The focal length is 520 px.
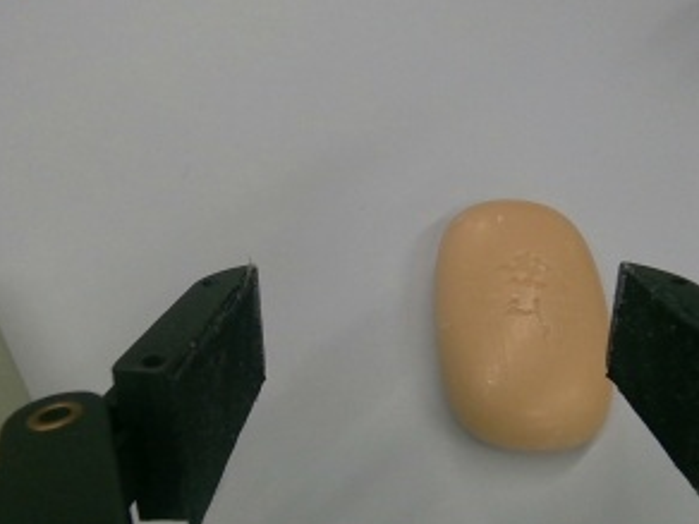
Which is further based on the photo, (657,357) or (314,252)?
(314,252)

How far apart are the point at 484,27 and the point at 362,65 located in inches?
2.84

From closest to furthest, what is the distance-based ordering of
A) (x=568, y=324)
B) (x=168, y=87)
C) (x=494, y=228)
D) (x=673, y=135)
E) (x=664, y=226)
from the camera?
(x=568, y=324) → (x=494, y=228) → (x=664, y=226) → (x=673, y=135) → (x=168, y=87)

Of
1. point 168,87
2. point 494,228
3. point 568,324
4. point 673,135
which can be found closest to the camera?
point 568,324

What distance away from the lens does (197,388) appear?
73 millimetres

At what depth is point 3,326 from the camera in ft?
0.656

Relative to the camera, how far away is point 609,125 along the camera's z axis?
23.4 cm

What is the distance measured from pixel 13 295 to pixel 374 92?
0.177 metres

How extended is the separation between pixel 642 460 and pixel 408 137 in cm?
15.9

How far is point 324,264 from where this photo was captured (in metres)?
0.205

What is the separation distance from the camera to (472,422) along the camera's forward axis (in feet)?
0.509

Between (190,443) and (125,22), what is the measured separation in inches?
11.52

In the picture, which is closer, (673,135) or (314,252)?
(314,252)

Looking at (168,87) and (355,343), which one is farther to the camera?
(168,87)

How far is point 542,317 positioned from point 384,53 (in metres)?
0.171

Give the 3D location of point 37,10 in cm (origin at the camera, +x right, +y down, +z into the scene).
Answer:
(-17.6, -14.2, 30.6)

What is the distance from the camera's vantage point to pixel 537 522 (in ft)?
0.497

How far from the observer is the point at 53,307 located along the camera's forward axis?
0.203 metres

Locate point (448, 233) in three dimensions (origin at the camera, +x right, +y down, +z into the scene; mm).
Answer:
(36, -10, 188)

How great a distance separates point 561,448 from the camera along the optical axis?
0.155 m

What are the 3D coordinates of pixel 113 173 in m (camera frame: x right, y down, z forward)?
(-0.104, -0.039, 0.237)

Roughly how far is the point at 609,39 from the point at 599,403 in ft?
0.678

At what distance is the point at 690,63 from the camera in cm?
25.4
